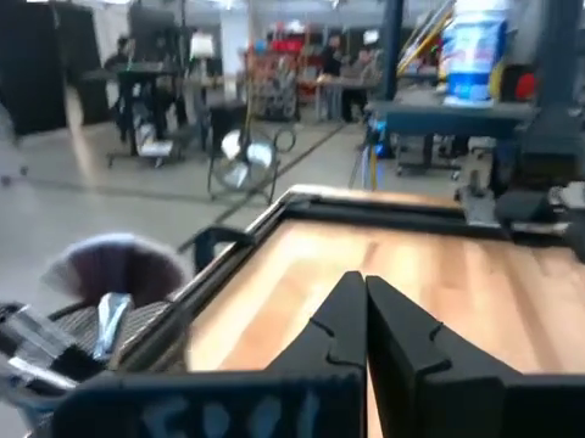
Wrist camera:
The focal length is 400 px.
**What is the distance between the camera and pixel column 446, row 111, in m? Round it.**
0.80 m

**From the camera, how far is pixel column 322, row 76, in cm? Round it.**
502 cm

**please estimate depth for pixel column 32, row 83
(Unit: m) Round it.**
4.12 m

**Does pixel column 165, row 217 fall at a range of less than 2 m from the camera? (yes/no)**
no

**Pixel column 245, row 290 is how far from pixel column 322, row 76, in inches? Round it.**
196 in

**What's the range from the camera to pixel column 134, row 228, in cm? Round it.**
268 cm

